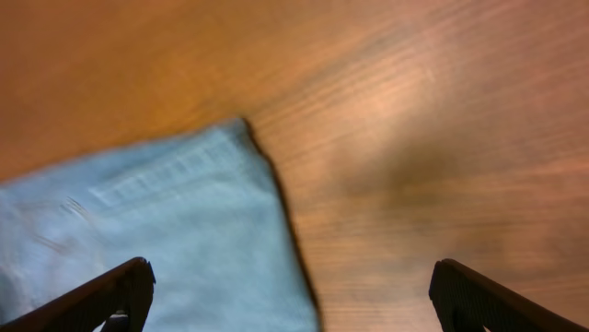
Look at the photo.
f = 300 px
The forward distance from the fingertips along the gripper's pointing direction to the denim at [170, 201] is 18 cm.
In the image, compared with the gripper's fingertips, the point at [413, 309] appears lower.
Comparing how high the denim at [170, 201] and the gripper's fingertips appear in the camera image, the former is higher.
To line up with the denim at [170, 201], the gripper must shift left.
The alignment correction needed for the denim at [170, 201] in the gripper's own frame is 12 cm to the left and 9 cm down.
